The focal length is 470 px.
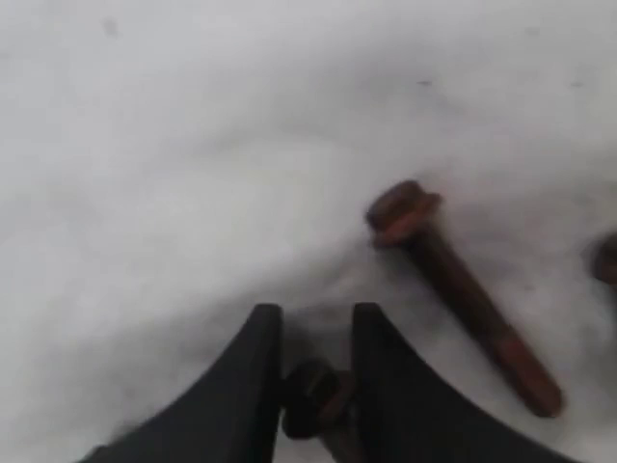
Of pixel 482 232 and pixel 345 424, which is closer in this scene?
pixel 345 424

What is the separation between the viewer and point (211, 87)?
132mm

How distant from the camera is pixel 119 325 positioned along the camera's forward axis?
0.133 metres

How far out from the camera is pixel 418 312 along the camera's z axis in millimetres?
133

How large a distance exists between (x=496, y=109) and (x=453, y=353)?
69mm

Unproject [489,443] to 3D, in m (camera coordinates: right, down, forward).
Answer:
(0.023, 0.030, 0.063)

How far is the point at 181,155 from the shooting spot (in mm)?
132

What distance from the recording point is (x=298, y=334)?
5.18 inches

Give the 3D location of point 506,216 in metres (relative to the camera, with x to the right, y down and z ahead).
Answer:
(0.055, 0.002, 0.134)

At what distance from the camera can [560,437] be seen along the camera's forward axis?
5.31 inches

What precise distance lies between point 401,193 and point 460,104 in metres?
0.034

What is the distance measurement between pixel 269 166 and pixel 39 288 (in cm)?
7.2

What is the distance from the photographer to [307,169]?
0.133 m

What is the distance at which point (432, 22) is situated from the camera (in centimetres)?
13.2

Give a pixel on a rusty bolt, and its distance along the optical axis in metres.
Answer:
[313, 399], 0.110 metres

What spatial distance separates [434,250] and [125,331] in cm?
8.6
